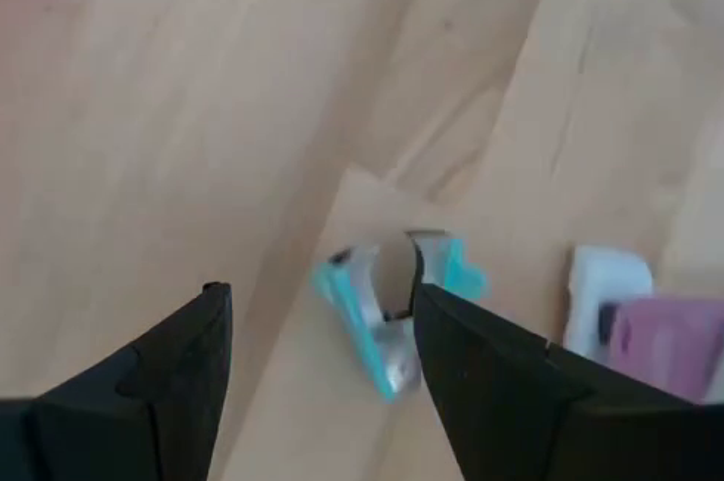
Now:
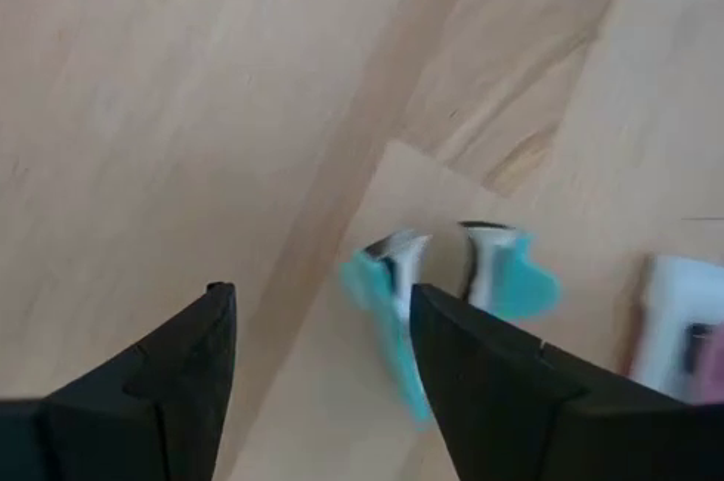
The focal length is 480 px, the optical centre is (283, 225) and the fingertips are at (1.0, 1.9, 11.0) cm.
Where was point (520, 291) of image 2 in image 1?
[459, 287]
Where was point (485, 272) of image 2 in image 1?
[429, 273]
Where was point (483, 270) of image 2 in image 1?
[427, 272]
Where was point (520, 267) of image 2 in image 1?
[457, 267]
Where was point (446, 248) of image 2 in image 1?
[398, 255]
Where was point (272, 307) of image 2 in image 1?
[258, 312]
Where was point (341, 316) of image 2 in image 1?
[317, 318]
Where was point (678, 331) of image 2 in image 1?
[594, 310]
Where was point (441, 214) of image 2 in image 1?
[393, 225]
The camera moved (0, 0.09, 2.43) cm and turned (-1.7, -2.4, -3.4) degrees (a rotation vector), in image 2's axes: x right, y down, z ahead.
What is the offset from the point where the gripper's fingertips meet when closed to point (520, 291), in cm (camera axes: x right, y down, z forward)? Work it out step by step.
Match in image 1: (459, 287)
Lens distortion: small
With the camera's turn undone = (459, 287) rotated by (1.7, 2.4, 3.4) degrees = (478, 285)
Parallax in x = 478 - 520 = -42 px
Pixels from centre = 478 - 283 = 195 px
Depth = (focal length * move right - pixels from centre * move ahead) / parallax = (480 * 0 - 195 * 2.43) / (-42) = (0 - 473.85) / (-42) = -473.85 / (-42) = 11.3 cm
Right of the camera = (x - centre x) * depth / focal length = (520 - 283) * 11.3 / 480 = 5.6 cm
Down from the camera = (y - centre y) * depth / focal length = (291 - 225) * 11.3 / 480 = 1.6 cm
Offset = (right, down, depth) - fingertips = (5.6, 1.6, 11.3) - (1.0, 1.9, 11.0) = (4.6, -0.3, 0.3) cm
Between the fingers? maybe
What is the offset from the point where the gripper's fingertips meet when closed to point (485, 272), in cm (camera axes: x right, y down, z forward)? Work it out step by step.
Match in image 1: (429, 273)
Lens distortion: small
With the camera's turn undone = (429, 273) rotated by (1.7, 2.4, 3.4) degrees = (448, 268)
Parallax in x = 448 - 485 = -37 px
Pixels from centre = 448 - 283 = 165 px
Depth = (focal length * move right - pixels from centre * move ahead) / parallax = (480 * 0 - 165 * 2.43) / (-37) = (0 - 400.95) / (-37) = -400.95 / (-37) = 10.8 cm
Right of the camera = (x - centre x) * depth / focal length = (485 - 283) * 10.8 / 480 = 4.5 cm
Down from the camera = (y - centre y) * depth / focal length = (272 - 225) * 10.8 / 480 = 1.1 cm
Offset = (right, down, depth) - fingertips = (4.5, 1.1, 10.8) - (1.0, 1.9, 11.0) = (3.5, -0.8, -0.2) cm
Between the fingers? maybe
